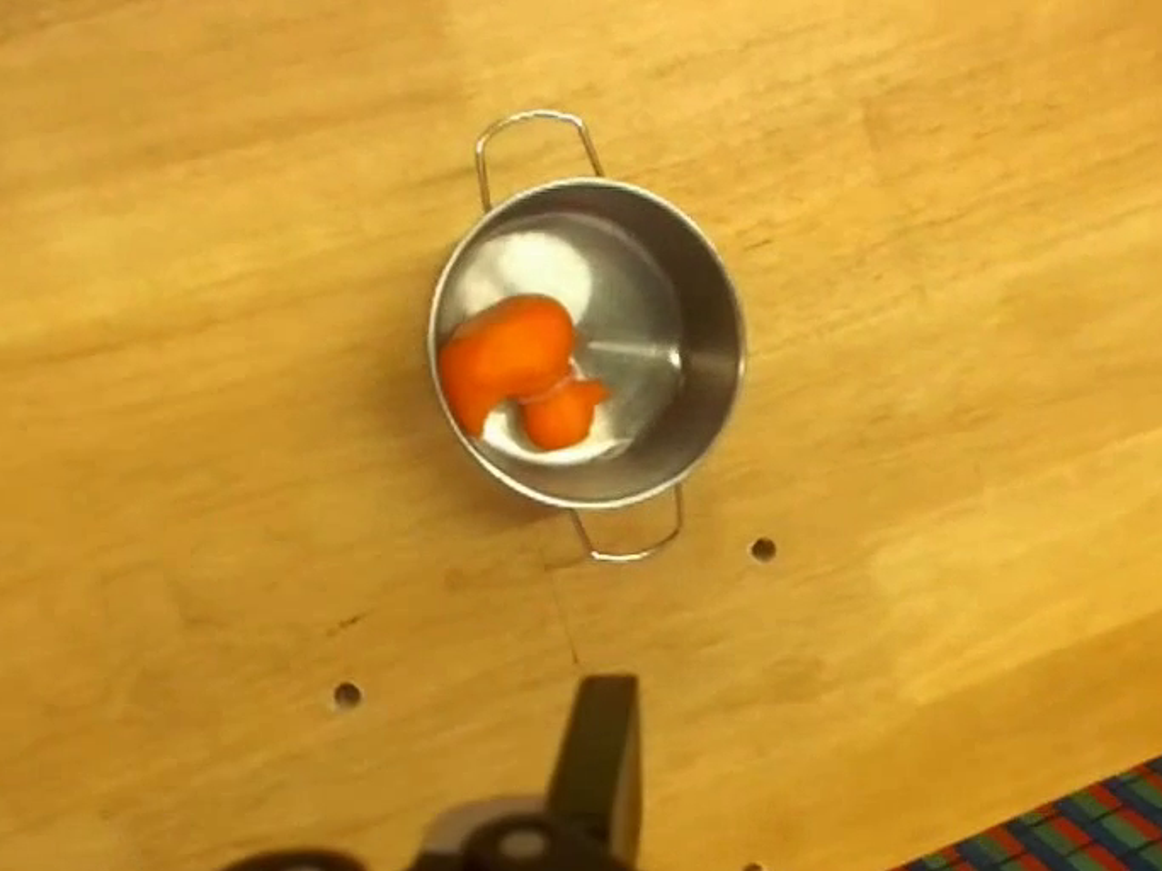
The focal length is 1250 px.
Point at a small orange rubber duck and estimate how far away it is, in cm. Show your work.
Location: (511, 346)
Edges: (455, 414), (572, 355)
Size in pixels = sqrt((572 - 455)**2 + (414 - 355)**2) = 131 px
Physical size ~ 4.0 cm
Depth = focal length * physical size / size in pixels = 1250 * 4.0 / 131 = 38.2 cm
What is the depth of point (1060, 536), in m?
0.509
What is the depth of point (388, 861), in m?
0.455
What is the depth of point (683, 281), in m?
0.416
